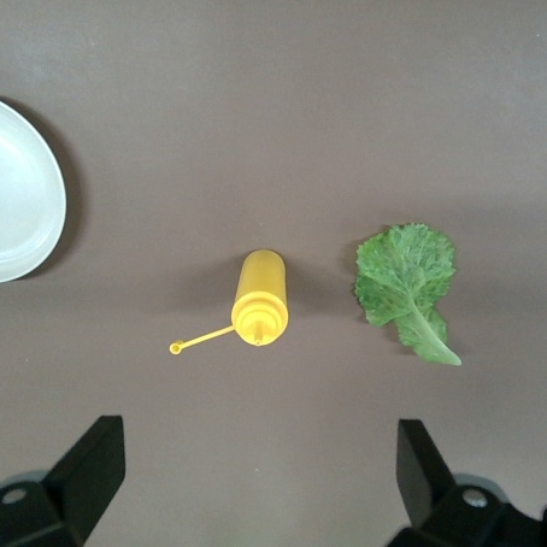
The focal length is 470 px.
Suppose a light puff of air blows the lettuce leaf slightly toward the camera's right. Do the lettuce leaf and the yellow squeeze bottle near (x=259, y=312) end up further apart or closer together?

further apart

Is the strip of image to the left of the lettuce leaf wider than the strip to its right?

yes

